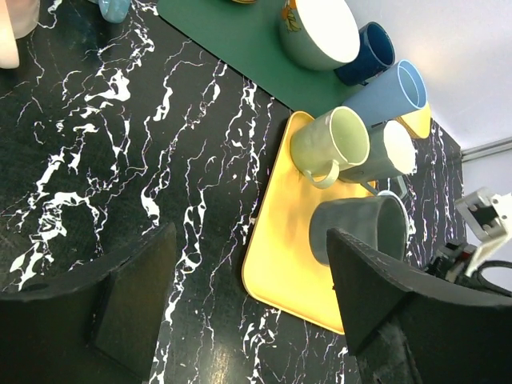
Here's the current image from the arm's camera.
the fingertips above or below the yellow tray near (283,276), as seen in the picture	above
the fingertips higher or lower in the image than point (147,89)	lower
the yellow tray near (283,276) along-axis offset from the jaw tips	11 cm
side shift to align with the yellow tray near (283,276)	right by 4 cm
